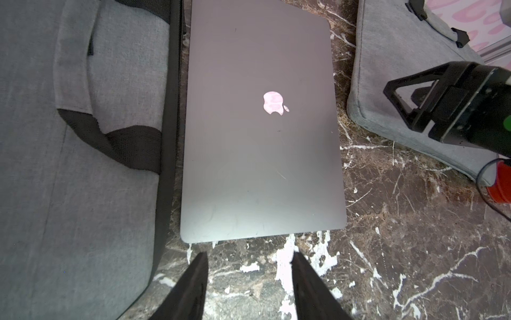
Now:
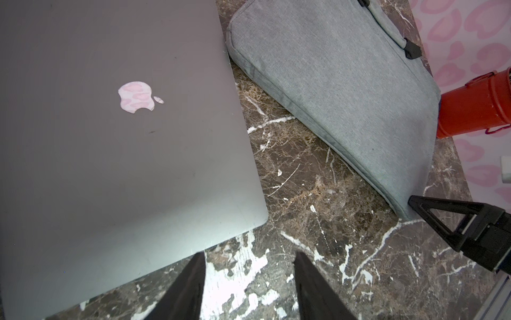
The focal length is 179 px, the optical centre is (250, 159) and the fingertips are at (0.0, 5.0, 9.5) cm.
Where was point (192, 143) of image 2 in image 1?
[302, 147]
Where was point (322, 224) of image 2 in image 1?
[383, 247]
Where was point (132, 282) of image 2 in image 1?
[244, 239]
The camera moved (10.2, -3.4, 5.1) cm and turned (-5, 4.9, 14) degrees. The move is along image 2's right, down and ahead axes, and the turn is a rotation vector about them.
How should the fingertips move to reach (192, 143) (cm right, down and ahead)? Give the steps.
Match in image 1: (302, 147)
Lens distortion: small
Corrected for the turn = (302, 147) rotated by (5, -4.9, -14) degrees = (280, 121)
Shift in x = 280 - 192 = 88 px
Pixels from centre = 280 - 250 = 30 px
Depth = (focal length * move right - pixels from centre * move ahead) / shift = (179 * 10.2 - 30 * 5.1) / 88 = (1825.8 - 153) / 88 = 1672.8 / 88 = 19.0 cm
Right of the camera = (x - centre x) * depth / focal length = (192 - 250) * 19.0 / 179 = -6.2 cm
Down from the camera = (y - centre y) * depth / focal length = (143 - 159) * 19.0 / 179 = -1.7 cm
Offset = (right, down, depth) - fingertips = (-6.2, -1.7, 19.0) - (0.0, 5.0, 9.5) = (-6.2, -6.7, 9.5) cm
Would the fingertips close on that exact spot? no
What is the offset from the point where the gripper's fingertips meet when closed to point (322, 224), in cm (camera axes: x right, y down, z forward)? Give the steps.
Match in image 1: (383, 247)
Lens distortion: small
Corrected for the turn = (383, 247) rotated by (5, -4.9, -14) degrees = (371, 195)
Shift in x = 371 - 322 = 49 px
Pixels from centre = 371 - 250 = 121 px
Depth = (focal length * move right - pixels from centre * move ahead) / shift = (179 * 10.2 - 121 * 5.1) / 49 = (1825.8 - 617.1) / 49 = 1208.7 / 49 = 24.7 cm
Right of the camera ~ 10.0 cm
Down from the camera ~ 8.4 cm
Offset = (right, down, depth) - fingertips = (10.0, 8.4, 24.7) - (0.0, 5.0, 9.5) = (10.0, 3.4, 15.2) cm
Would the fingertips close on that exact spot? no
